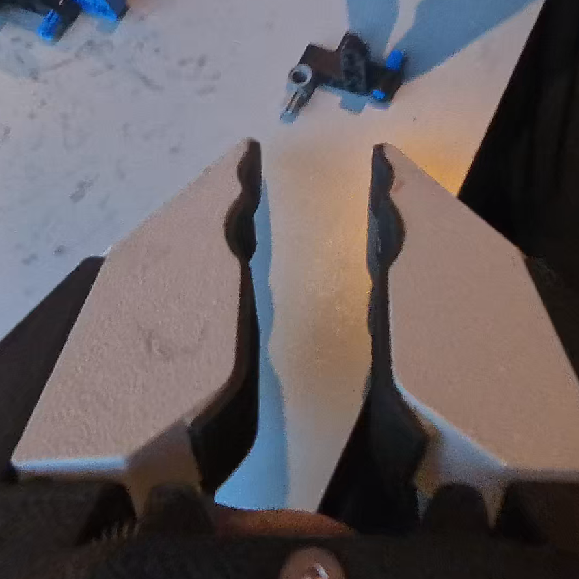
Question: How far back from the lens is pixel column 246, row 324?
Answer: 8.4 cm

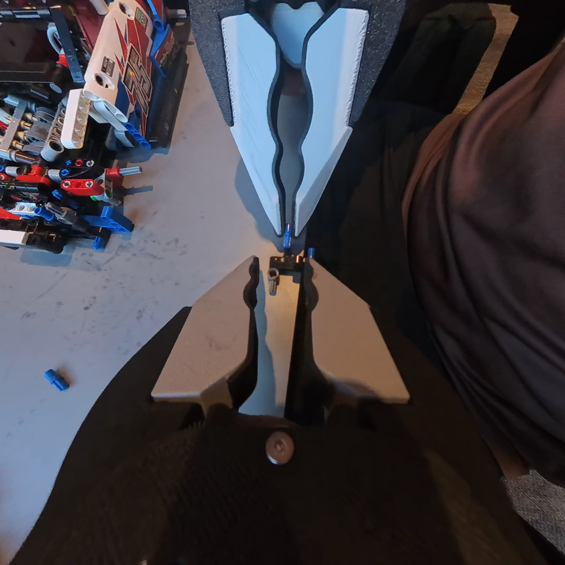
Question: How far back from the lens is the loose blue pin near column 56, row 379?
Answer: 14.9 cm

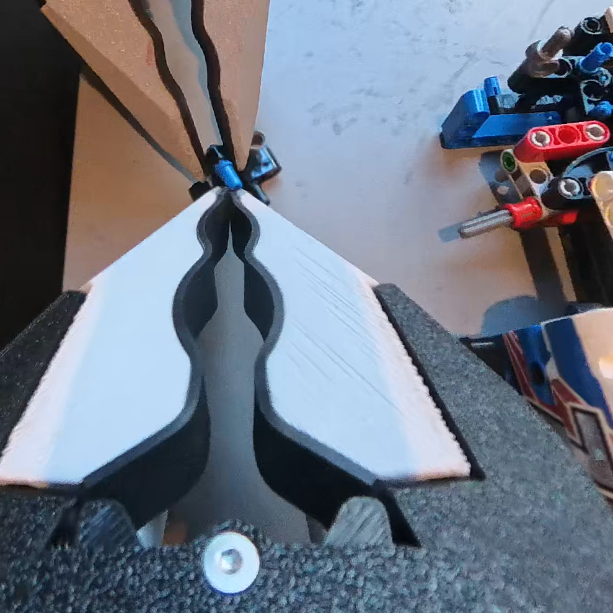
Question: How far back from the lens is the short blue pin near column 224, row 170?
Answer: 14.5 cm

